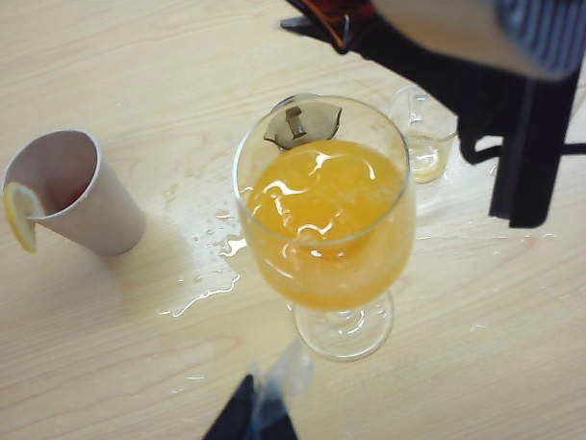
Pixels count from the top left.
(1) Work out how far the spot at pixel x=548, y=239 is from the camera's viewpoint.
Solution: 33.5 centimeters
(2) What distance is the spot at pixel x=1, y=341 from the camera at?
Solution: 36.4 centimeters
(3) How distant is the spot at pixel x=548, y=239 from the spot at pixel x=134, y=403?
Solution: 33.6 centimeters
(4) Could you check which is nearer to the camera, the spot at pixel x=417, y=155 or the spot at pixel x=134, y=403?
Solution: the spot at pixel x=134, y=403
(5) How much distance separates the camera from the spot at pixel x=39, y=152?
Solution: 33.9 centimeters
(6) How far is the spot at pixel x=417, y=155 to the spot at pixel x=39, y=152?
Solution: 30.7 centimeters
